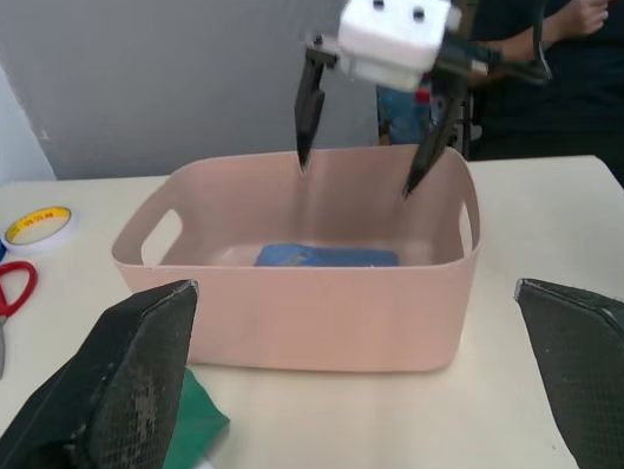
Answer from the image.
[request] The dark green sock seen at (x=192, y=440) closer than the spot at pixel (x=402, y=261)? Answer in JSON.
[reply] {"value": true}
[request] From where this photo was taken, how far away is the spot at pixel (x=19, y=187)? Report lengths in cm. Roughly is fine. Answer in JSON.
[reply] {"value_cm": 70}
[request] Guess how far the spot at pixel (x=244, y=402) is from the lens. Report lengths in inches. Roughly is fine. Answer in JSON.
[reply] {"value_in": 12}
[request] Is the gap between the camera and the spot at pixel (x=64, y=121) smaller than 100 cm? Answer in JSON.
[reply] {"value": true}
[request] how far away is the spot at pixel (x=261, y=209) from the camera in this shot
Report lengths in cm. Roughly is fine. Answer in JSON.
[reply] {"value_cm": 44}
